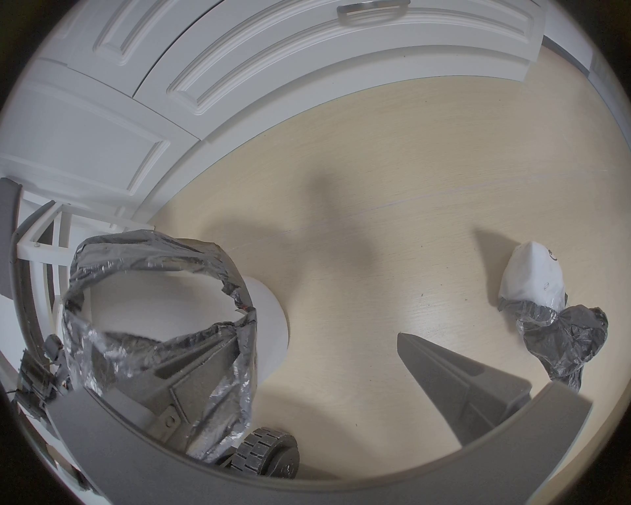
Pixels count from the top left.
<question>I want to know how far the surface at (326, 131) is from the surface at (381, 185).</question>
<answer>About 15.3 cm.</answer>
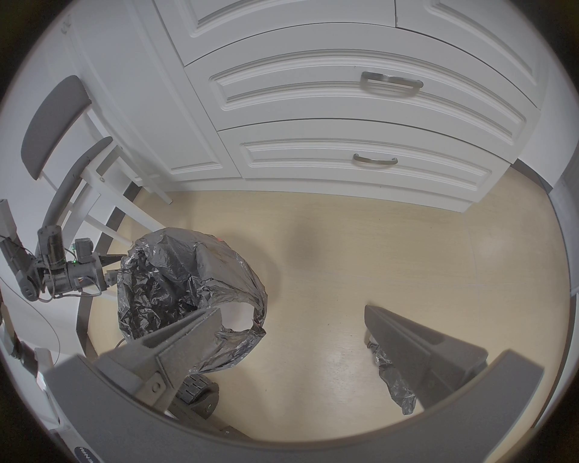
<question>I want to know how far the surface at (340, 189) is from the surface at (389, 139).</question>
<answer>About 21.6 cm.</answer>
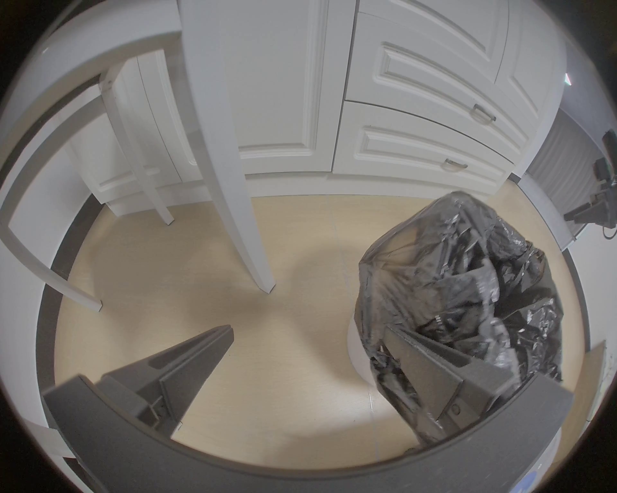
<question>I want to know how far the surface at (181, 376) is from the surface at (274, 290).</question>
<answer>About 27.9 cm.</answer>
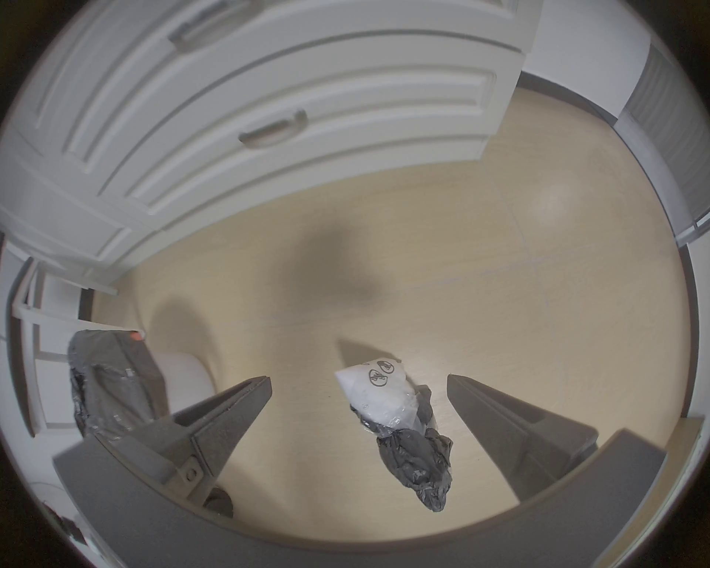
<question>I want to know how far the surface at (462, 185) is from the surface at (331, 173).</question>
<answer>About 27.2 cm.</answer>
